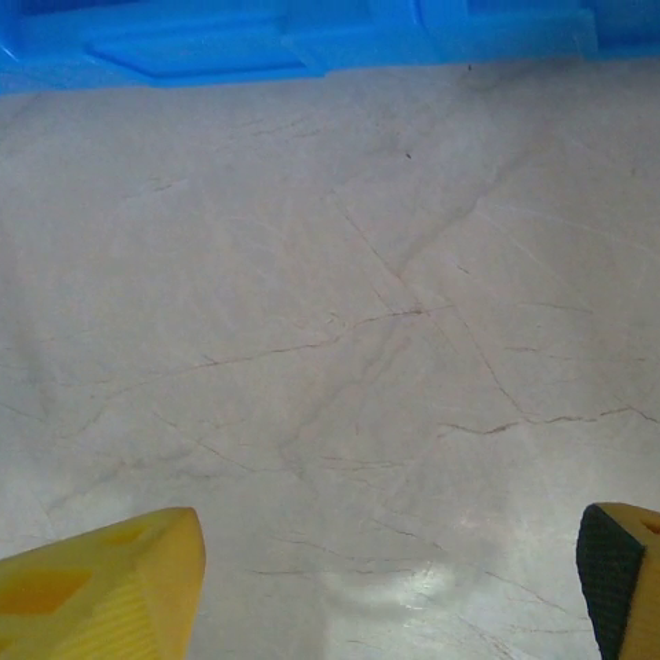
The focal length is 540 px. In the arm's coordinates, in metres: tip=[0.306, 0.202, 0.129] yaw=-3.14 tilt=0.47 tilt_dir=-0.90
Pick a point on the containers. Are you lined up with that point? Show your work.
Containers: at (293, 41)
Going straight down, the gripper lands at: (482, 395)
Error right in the picture ≈ -0.045 m
Error up in the picture ≈ 0.112 m
Picture right, in the arm's axes = (cos(yaw), sin(yaw)) = (cos(-3.14), sin(-3.14)) = (-1.000, -0.002)
Picture up, in the arm's axes = (-sin(yaw), cos(yaw)) = (0.002, -1.000)
Move = error right × picture right + error up × picture up = -0.045 × (-1.000, -0.002) + 0.112 × (0.002, -1.000) = (0.045, -0.112) m
Target = tip + move = (0.306, 0.202) + (0.045, -0.112) = (0.351, 0.090) m
Distance to move = √(0.045² + (-0.112)²) = 0.121 m
Lined up (within 0.02 m)? 0.121 ≥ 0.02, so no
